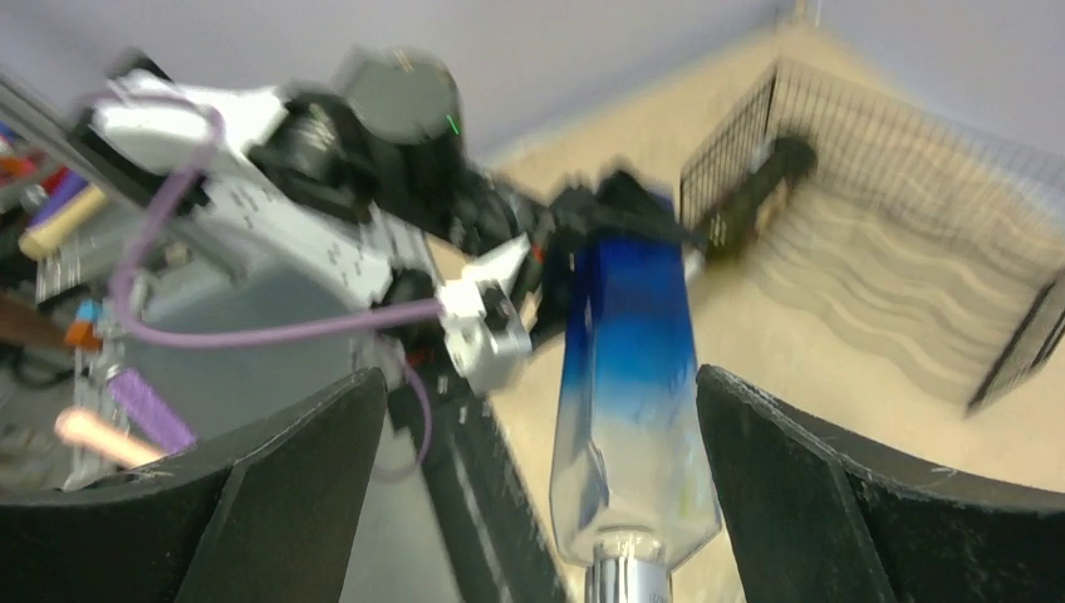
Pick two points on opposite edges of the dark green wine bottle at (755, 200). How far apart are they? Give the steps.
Actual size ≈ 5.8 cm
Endpoints: (739, 185), (774, 218)
Size in pixels = √((774 - 739)² + (218 - 185)²) = 48 px
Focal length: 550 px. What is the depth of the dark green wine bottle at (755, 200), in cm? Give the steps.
Depth = focal length · actual size / size in pixels = 550 · 5.8 / 48 = 66.5 cm
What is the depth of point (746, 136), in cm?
80.1
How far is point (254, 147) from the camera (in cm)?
36.5
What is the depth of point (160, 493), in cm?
6.3
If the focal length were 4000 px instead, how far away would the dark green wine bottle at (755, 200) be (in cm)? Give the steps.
Depth = focal length · actual size / size in pixels = 4000 · 5.8 / 48 = 483.3 cm
